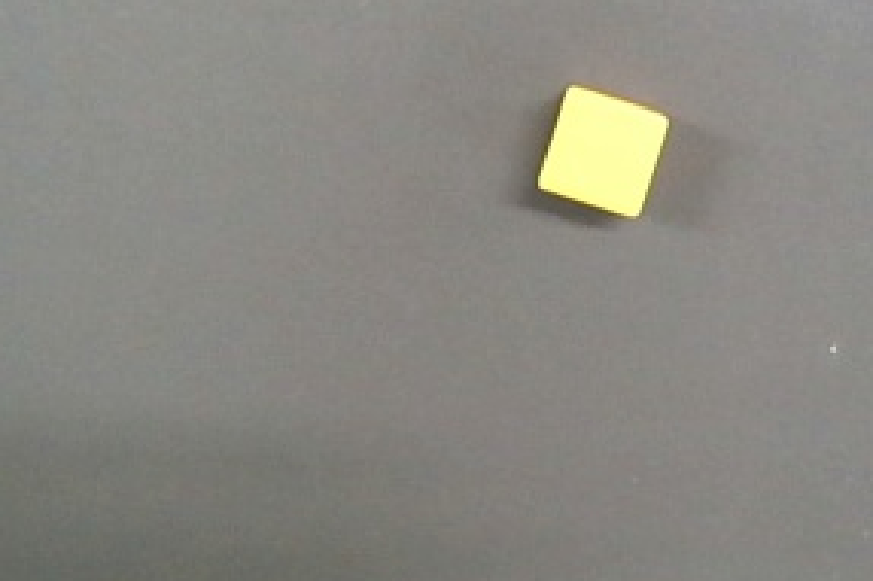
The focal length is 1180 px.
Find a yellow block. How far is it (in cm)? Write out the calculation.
Pixel: (606, 144)
Edges: (551, 135), (656, 168)
Apparent span = √((656 − 551)² + (168 − 135)²) = 110 px
Real span ≈ 5.1 cm
Depth = focal length × real span ÷ apparent span = 1180 × 5.1 ÷ 110 = 54.7 cm
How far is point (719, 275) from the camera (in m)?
0.61
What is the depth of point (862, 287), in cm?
60.9
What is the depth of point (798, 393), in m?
0.62
